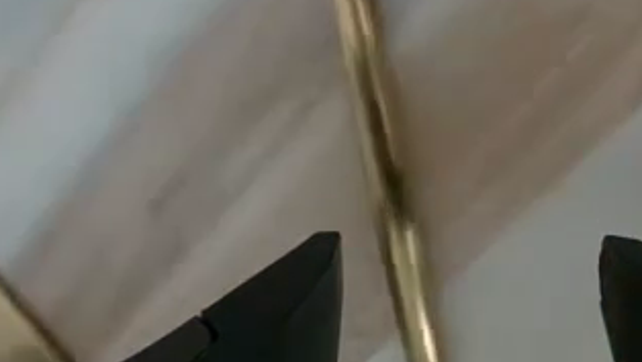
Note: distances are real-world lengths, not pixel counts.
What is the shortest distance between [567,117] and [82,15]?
9.7cm

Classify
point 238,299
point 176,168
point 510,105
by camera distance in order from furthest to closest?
1. point 176,168
2. point 510,105
3. point 238,299

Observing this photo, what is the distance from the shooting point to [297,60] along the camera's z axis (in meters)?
0.128

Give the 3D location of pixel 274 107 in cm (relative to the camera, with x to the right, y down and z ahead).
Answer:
(-0.9, -1.5, 13.2)

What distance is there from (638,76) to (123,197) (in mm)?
107

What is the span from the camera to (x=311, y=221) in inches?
5.45

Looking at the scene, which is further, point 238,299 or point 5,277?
point 5,277

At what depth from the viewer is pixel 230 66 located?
0.132m

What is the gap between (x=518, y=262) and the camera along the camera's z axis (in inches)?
5.11

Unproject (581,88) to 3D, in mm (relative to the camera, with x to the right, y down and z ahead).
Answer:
(48, -17, 116)

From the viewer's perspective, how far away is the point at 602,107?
116 mm

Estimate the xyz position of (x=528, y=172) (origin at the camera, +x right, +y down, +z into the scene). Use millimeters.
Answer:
(40, -2, 124)

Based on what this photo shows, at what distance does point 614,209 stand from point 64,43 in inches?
4.49

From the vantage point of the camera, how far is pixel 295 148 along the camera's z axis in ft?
0.440

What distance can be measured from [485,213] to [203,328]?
7.1 centimetres

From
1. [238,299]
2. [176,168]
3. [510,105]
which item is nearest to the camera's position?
[238,299]

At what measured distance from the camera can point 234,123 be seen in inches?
5.35

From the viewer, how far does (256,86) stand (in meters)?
0.132

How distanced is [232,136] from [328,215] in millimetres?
25

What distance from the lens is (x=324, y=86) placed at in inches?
5.06

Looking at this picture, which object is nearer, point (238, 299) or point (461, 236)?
point (238, 299)

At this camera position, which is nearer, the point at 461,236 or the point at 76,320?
the point at 461,236
